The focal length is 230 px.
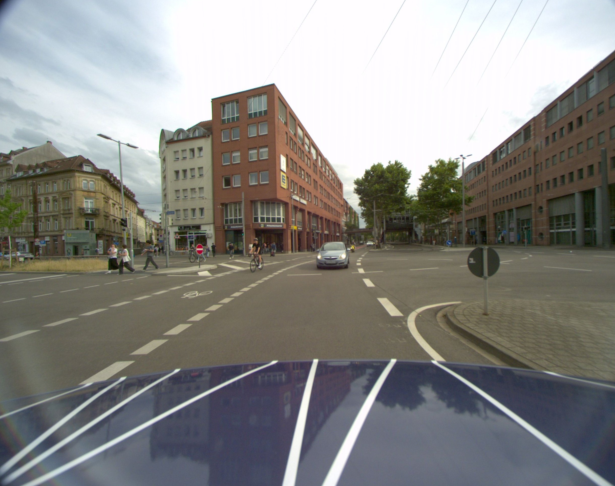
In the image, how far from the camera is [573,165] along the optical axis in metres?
27.4

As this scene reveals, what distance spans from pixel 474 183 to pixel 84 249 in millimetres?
82655

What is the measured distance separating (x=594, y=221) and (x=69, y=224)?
78.8 metres

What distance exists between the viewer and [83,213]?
4233 cm

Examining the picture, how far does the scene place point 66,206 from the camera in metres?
43.5

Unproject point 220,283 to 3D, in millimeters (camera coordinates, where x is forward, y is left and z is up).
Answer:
(9747, 3606, -1711)

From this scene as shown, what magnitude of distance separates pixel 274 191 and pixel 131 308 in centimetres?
2501

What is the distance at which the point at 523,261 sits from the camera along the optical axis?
1322 centimetres

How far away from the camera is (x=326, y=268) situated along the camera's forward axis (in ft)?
41.2

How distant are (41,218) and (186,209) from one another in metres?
34.3

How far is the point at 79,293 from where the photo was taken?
29.9ft

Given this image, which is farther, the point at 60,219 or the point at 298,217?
the point at 60,219

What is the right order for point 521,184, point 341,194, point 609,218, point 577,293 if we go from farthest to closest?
point 341,194, point 521,184, point 609,218, point 577,293

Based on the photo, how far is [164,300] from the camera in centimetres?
726

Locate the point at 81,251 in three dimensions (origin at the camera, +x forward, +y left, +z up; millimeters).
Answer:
(40664, 38206, -1406)

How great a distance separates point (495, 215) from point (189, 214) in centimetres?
5926

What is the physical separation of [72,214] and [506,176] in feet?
263

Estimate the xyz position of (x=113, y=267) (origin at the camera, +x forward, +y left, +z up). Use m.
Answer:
(13.58, 11.01, -1.39)

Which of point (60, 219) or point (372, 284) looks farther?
point (60, 219)

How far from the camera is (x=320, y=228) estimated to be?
51.0 meters

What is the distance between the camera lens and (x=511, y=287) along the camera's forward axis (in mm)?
7434

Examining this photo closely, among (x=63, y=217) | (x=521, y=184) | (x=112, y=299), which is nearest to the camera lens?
(x=112, y=299)
